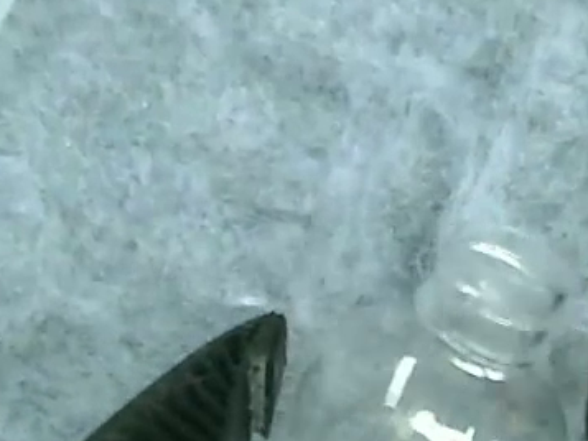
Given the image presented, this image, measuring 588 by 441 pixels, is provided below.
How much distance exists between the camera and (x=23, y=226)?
12.8 centimetres

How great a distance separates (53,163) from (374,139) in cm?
5.2

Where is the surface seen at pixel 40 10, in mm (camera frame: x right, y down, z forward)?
(-38, -31, 114)

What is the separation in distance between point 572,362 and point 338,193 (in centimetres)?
5.2

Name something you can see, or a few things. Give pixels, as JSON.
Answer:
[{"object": "uncapped clear plastic bottle", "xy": [460, 362]}]

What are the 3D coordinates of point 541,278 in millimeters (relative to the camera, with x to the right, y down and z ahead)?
(42, 10, 123)

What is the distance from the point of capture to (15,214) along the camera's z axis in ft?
0.42

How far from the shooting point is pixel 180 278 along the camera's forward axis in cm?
13.0

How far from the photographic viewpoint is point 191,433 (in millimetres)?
97

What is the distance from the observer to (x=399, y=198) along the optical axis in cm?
12.0

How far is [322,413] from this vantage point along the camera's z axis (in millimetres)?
138

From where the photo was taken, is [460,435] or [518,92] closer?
[518,92]

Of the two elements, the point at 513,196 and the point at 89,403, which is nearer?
the point at 513,196

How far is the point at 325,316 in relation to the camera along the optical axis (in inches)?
5.12

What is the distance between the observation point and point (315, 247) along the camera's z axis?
0.410ft

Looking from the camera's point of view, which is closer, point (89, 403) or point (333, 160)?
point (333, 160)

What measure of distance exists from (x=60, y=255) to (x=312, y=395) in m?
0.05

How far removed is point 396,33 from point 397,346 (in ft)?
0.18
